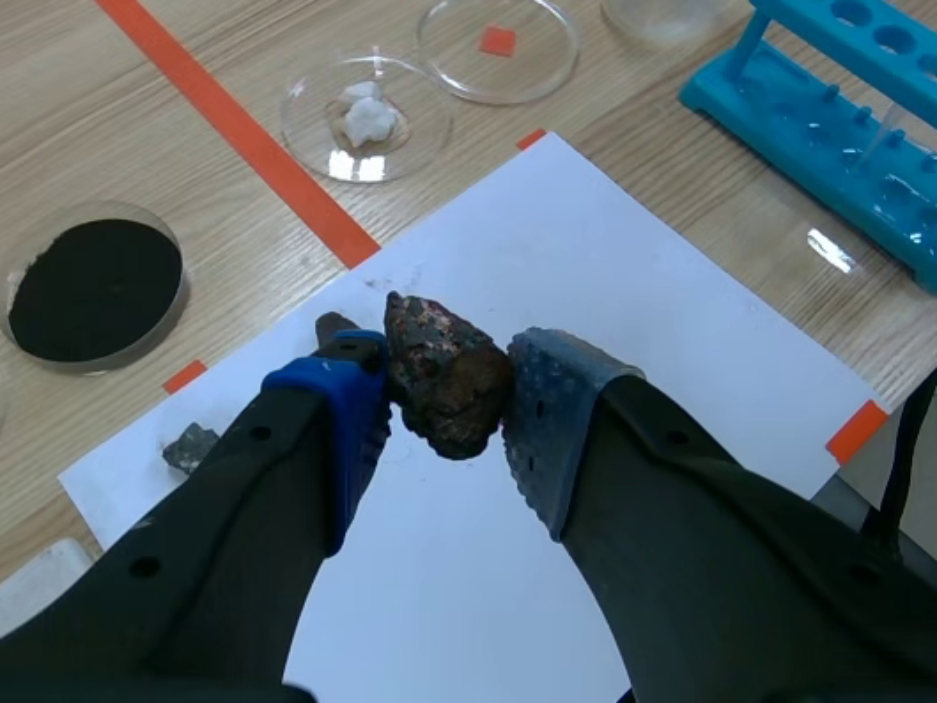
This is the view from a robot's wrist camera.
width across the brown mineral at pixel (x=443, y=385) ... 26 mm.
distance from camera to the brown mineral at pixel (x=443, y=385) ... 129 mm.
